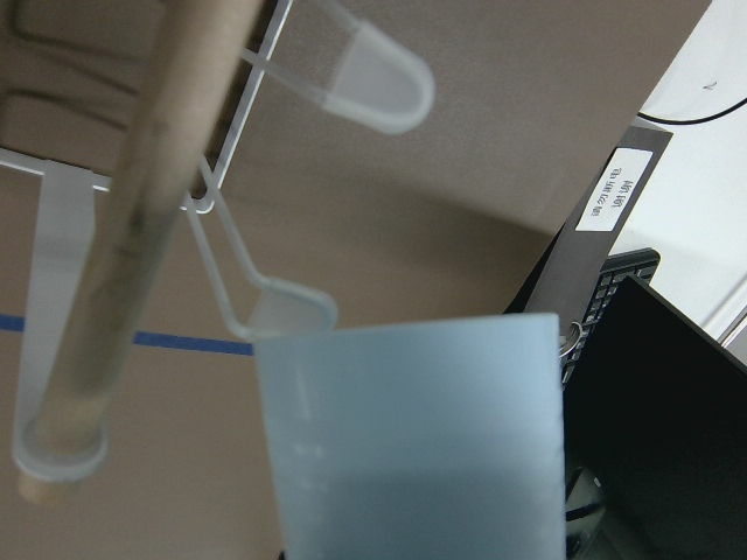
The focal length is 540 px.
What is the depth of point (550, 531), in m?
0.111
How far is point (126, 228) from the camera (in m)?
0.100
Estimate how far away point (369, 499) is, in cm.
10.1
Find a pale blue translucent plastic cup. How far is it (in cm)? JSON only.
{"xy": [410, 438], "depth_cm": 9.8}
